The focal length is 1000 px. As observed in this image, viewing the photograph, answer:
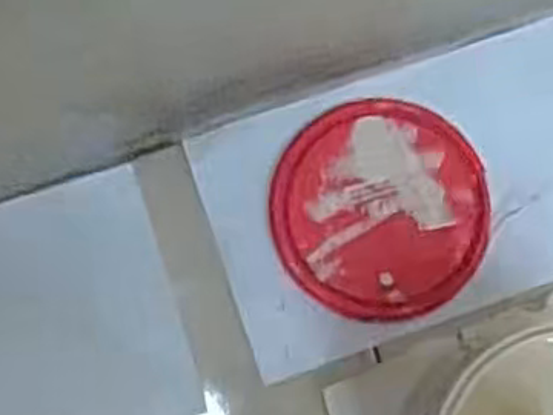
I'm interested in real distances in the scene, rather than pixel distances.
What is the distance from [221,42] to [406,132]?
0.176 meters

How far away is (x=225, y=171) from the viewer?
0.794m

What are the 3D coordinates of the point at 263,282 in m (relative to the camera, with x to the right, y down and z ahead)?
(-0.010, 0.058, 0.788)

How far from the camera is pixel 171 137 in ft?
2.612

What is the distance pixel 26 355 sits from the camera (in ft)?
2.629

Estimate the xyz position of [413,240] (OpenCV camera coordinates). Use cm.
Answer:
(10.9, 2.6, 78.8)

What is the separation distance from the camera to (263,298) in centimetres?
78.7

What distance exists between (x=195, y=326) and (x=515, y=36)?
35.3 cm

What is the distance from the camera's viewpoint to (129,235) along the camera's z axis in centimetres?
79.8

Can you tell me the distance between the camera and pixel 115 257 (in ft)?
2.622

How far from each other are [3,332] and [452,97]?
40.5 cm

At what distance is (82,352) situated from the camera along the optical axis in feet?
2.625

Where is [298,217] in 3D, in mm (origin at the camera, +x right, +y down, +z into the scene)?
(18, 8, 789)

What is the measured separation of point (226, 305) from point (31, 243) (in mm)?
159

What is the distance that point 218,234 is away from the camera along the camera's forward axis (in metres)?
0.793

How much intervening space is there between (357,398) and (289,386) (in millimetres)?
54

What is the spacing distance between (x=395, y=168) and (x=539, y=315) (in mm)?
165

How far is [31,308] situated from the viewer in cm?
80.5
